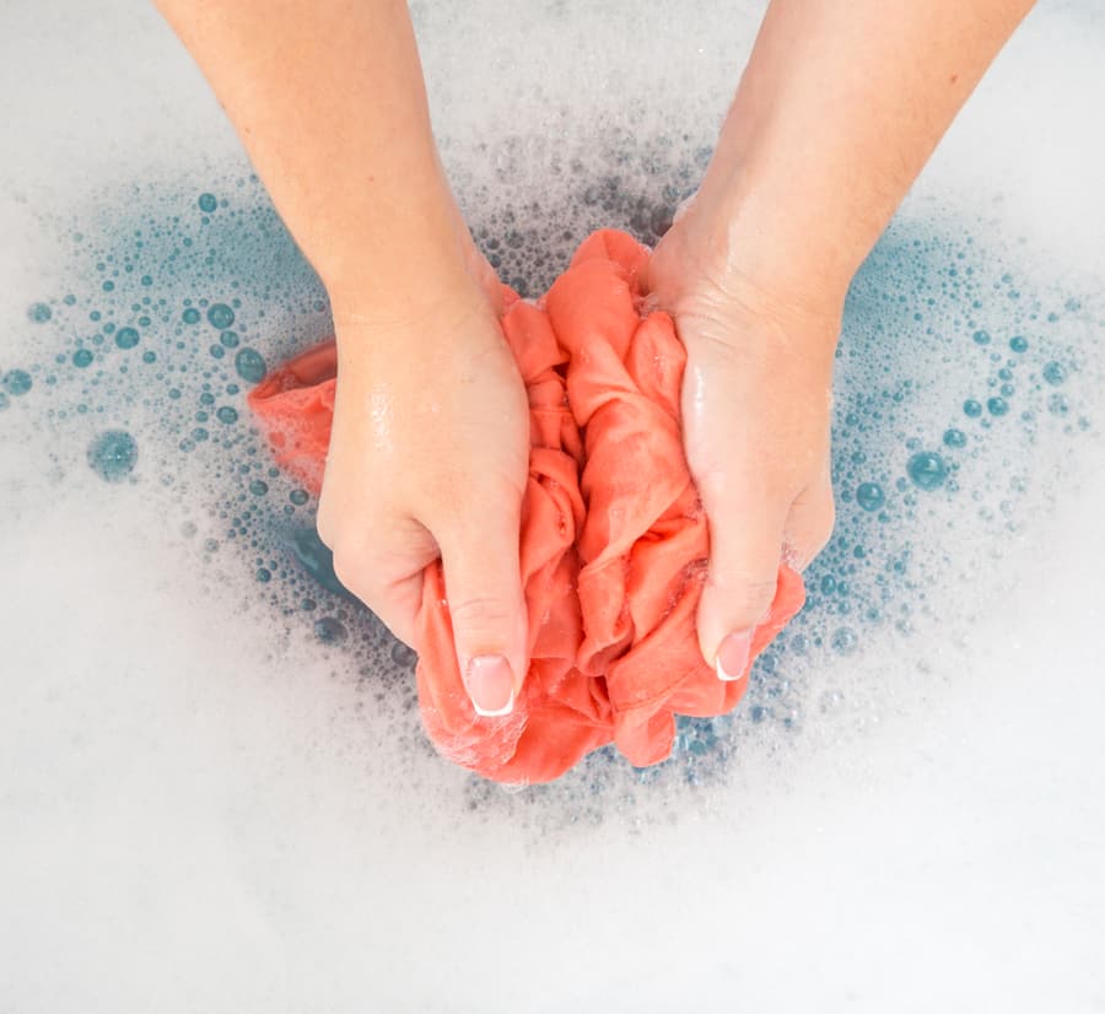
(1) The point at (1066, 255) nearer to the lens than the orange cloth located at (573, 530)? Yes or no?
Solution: no
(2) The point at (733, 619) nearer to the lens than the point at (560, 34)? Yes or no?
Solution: yes
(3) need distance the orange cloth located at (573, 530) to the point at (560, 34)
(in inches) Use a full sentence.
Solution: Between the orange cloth located at (573, 530) and the point at (560, 34), the distance is 10 inches.
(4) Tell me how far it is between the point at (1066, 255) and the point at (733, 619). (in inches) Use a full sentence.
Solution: In the real scene, the point at (1066, 255) and the point at (733, 619) are separated by 10 inches, point to point.
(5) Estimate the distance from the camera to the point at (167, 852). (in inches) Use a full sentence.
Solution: The range from the camera to the point at (167, 852) is 22 inches.
